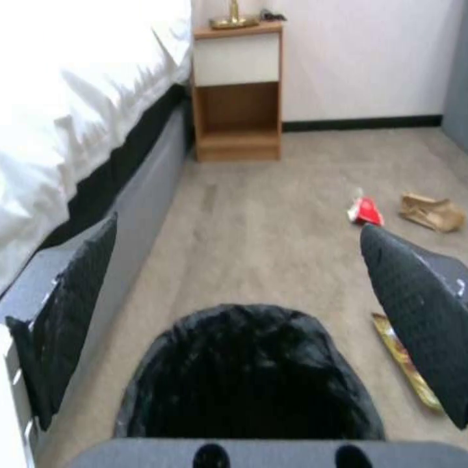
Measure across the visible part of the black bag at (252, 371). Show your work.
Real size ≈ 23.4 cm
Edges: (136, 370), (353, 372)
Apparent size = √((353 − 136)² + (372 − 370)²) = 217 px
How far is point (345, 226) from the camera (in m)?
1.048
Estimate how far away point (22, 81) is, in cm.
44.0
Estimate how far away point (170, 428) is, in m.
0.391
